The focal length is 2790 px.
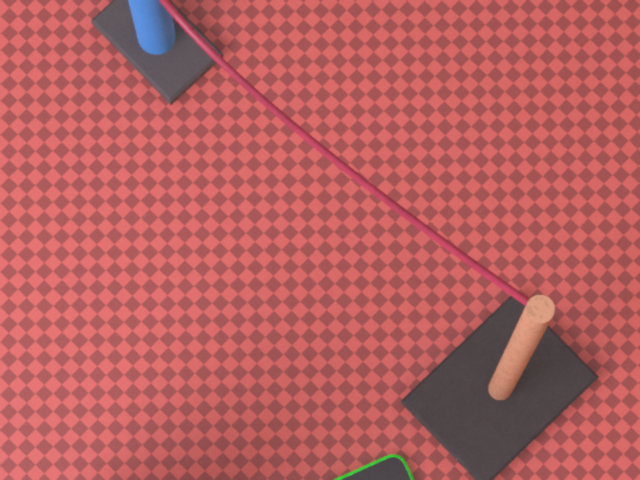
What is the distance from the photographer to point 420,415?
2.011 meters

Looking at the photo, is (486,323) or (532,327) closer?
(532,327)

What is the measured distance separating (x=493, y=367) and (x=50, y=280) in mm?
329

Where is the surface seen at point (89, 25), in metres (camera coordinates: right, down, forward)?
(-0.171, -0.160, 2.079)

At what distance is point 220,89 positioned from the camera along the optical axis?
2.070 m

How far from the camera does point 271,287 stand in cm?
204.3

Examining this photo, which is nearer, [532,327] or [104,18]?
[532,327]

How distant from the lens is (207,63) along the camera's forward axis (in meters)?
2.058

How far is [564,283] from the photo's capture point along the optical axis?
204.4 centimetres

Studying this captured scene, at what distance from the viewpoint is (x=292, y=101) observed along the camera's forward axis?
2.069 metres

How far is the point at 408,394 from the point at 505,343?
79 millimetres

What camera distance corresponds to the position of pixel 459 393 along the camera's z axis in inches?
79.30

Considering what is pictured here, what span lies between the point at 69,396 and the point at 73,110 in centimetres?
21.3

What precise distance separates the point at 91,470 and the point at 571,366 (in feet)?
1.164

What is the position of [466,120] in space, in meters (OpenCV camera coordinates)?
(0.108, -0.088, 2.066)

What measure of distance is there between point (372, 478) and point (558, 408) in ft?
0.469

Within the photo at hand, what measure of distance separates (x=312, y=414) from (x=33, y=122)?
0.982 feet

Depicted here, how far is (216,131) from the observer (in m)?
2.064

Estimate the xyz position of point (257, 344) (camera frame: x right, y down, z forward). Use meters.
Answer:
(-0.046, 0.076, 2.036)

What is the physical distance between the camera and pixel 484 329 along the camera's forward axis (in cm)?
202.3
